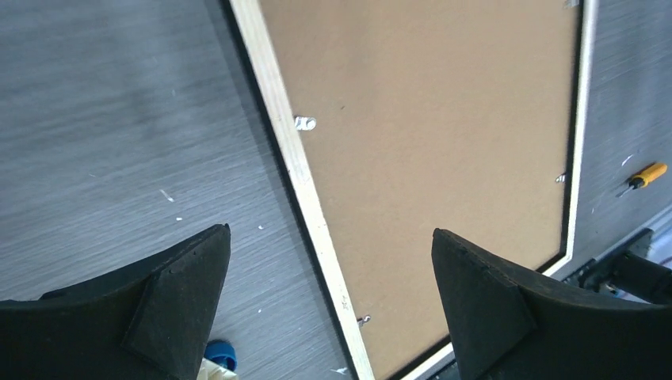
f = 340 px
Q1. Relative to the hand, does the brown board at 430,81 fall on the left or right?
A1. right

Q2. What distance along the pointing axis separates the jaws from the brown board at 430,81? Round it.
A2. about 0.16 metres

